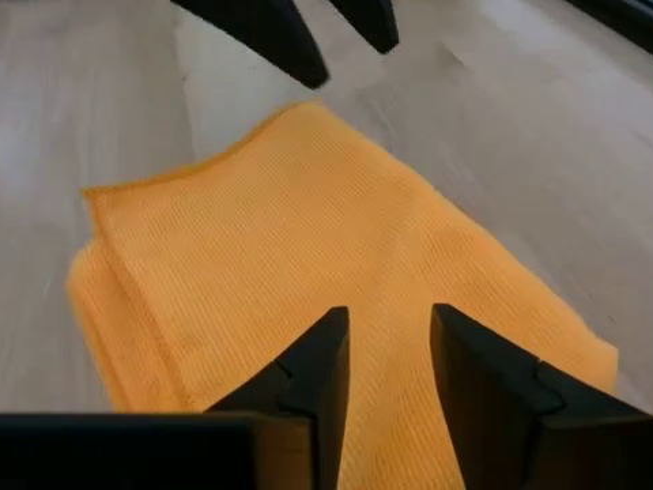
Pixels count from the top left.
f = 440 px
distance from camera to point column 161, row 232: 222 mm
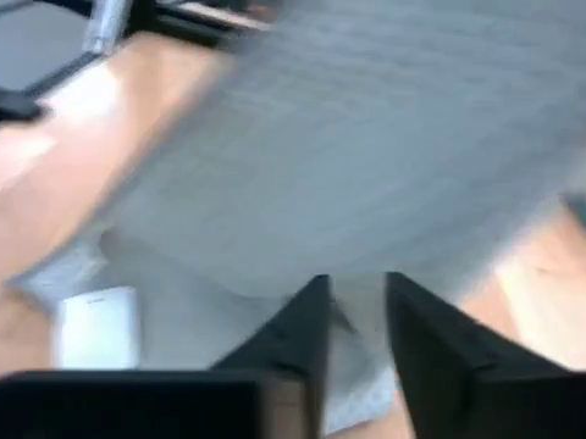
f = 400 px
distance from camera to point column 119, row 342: 193 mm
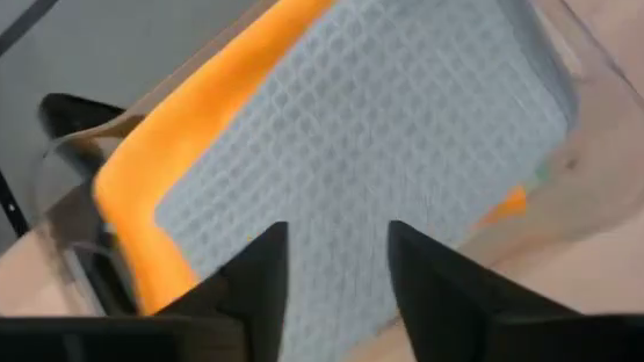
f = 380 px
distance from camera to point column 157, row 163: 200 mm
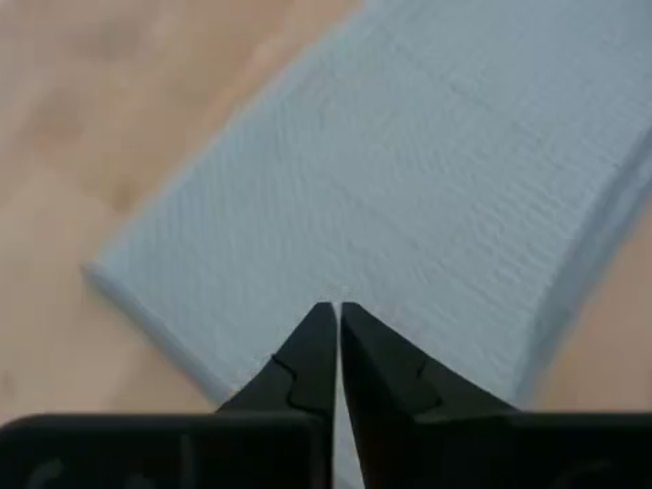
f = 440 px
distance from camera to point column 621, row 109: 246 mm
